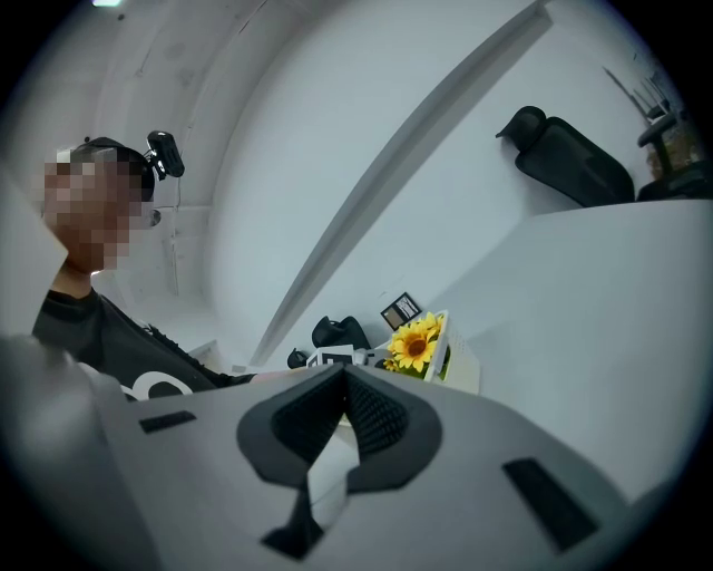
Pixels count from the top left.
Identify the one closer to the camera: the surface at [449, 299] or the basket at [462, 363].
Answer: The basket at [462, 363].
